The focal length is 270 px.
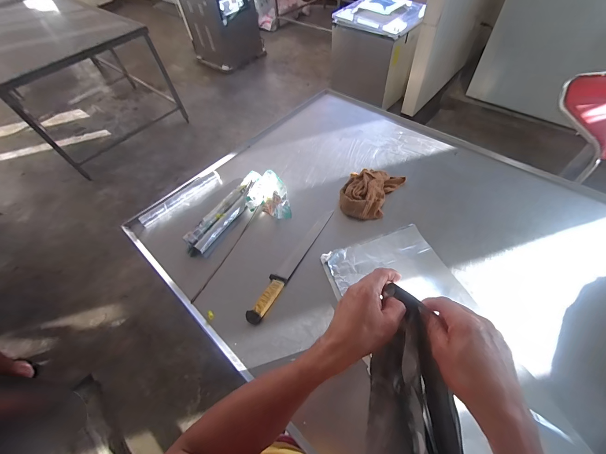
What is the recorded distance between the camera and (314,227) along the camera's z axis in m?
0.85

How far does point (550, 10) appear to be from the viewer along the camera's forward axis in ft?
6.05

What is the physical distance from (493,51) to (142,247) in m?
2.80

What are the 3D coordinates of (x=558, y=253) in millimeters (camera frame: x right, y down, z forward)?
(703, 72, 737)

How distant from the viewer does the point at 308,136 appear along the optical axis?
3.677 ft

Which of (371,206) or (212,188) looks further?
(212,188)

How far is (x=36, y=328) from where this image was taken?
4.661 feet

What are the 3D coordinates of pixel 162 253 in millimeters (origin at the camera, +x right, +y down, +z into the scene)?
(-445, 83, 847)

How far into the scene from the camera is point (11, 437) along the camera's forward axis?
122.9 centimetres

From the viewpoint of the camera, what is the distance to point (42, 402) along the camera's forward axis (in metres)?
1.30

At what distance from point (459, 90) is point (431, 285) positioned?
237.2 cm

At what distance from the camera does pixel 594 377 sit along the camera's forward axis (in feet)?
1.93

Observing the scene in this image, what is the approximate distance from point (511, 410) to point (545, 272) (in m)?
0.63

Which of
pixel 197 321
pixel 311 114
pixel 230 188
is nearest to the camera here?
pixel 197 321

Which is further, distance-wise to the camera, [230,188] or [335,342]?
[230,188]

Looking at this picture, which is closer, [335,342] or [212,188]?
[335,342]

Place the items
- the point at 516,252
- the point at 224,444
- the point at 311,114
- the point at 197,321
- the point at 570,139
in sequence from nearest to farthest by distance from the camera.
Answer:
1. the point at 224,444
2. the point at 197,321
3. the point at 516,252
4. the point at 311,114
5. the point at 570,139

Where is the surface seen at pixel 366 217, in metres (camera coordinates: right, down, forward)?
(0.203, -0.032, 0.853)

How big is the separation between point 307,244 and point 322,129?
0.57 metres

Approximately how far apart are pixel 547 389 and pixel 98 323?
6.152ft

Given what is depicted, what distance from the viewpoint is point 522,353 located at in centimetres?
59.3

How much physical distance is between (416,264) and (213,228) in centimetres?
61.5

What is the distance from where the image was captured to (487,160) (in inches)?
37.99
